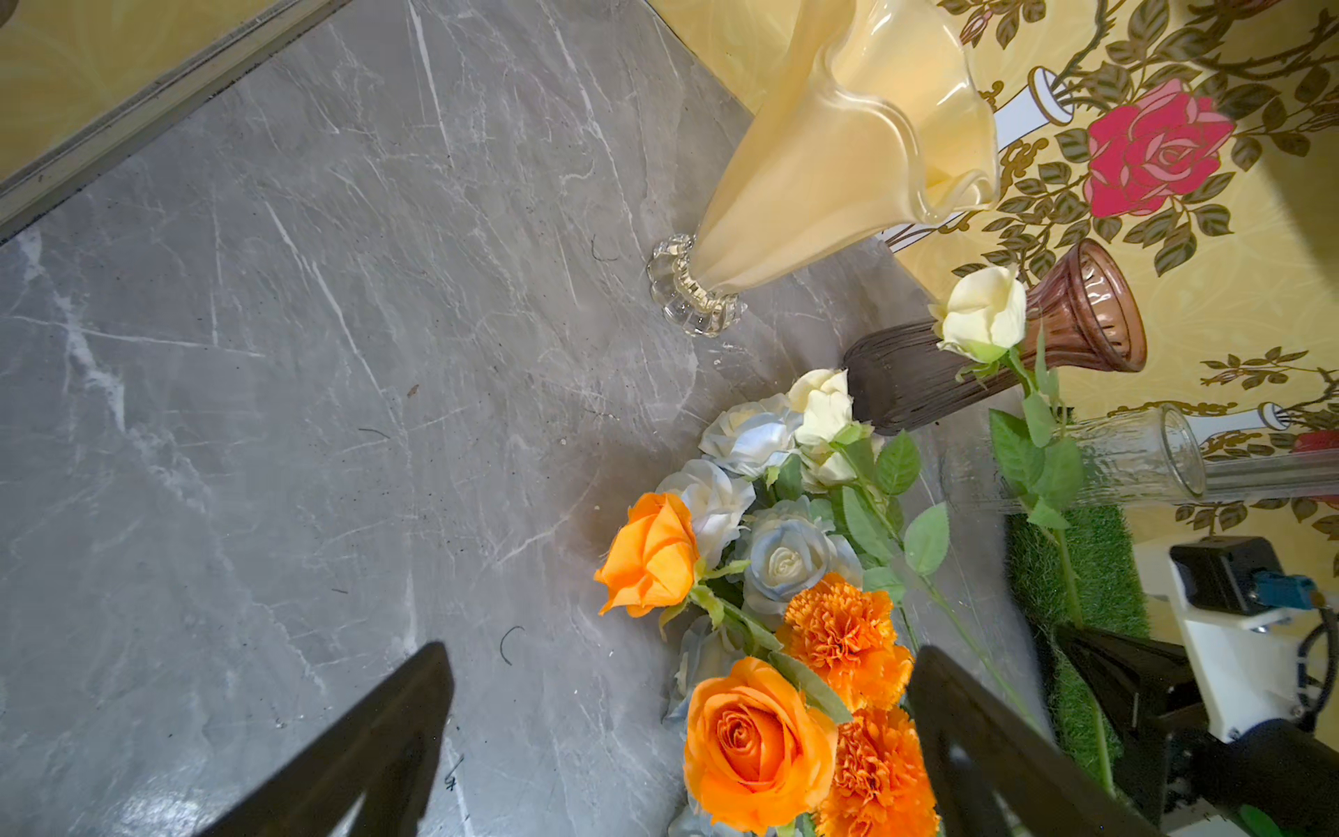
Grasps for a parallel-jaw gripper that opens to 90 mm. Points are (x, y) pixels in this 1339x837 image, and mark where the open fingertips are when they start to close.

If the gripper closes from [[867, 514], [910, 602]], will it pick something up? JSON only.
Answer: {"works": false, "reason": "slips"}

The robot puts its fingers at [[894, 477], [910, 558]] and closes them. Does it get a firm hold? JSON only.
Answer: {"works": false, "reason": "finger_hits_object"}

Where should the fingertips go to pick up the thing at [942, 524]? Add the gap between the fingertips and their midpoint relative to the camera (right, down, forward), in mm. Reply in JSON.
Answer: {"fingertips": [[895, 497], [920, 592]], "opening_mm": 74, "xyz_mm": [197, 108, 393]}

